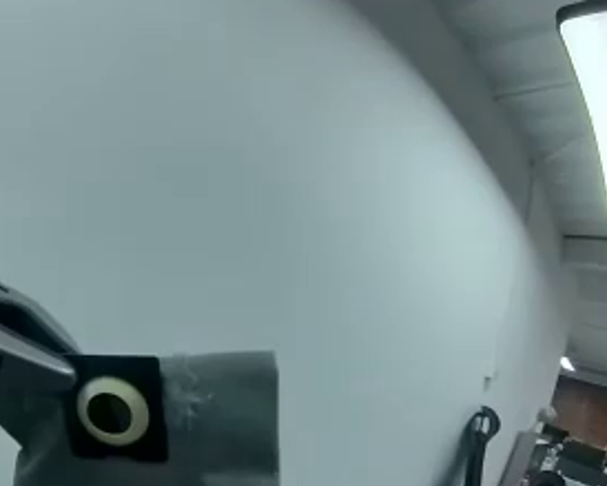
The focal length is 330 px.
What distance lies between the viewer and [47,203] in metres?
0.524

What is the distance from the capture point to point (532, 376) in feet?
6.929

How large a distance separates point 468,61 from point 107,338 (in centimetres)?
171.4

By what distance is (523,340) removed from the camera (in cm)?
188.5

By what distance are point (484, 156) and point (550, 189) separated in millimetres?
947

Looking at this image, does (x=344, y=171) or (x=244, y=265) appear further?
(x=344, y=171)

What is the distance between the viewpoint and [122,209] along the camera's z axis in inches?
23.81

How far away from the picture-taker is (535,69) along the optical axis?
132.9cm

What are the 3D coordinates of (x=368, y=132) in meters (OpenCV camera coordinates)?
(0.192, -0.331, 1.005)

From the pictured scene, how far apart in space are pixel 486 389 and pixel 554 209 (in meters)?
1.424

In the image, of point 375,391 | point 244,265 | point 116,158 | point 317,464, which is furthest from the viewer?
point 375,391

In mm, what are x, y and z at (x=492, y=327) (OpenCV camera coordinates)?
(973, 389, 1555)

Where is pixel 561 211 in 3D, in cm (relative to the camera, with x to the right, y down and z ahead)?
(182.4, -30.3, 212.9)

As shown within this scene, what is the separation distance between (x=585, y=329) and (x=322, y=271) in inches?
183.68

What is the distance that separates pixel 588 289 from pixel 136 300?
4068 mm

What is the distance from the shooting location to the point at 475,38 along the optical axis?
1.341 m

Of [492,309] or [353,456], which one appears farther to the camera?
[492,309]

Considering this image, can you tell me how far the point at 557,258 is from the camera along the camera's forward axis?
2.284 m

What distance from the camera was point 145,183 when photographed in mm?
632

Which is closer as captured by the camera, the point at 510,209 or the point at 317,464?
the point at 317,464

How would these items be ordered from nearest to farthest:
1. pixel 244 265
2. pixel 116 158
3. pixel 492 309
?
1. pixel 116 158
2. pixel 244 265
3. pixel 492 309

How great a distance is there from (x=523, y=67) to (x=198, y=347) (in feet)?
5.653

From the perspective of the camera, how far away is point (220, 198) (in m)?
0.726
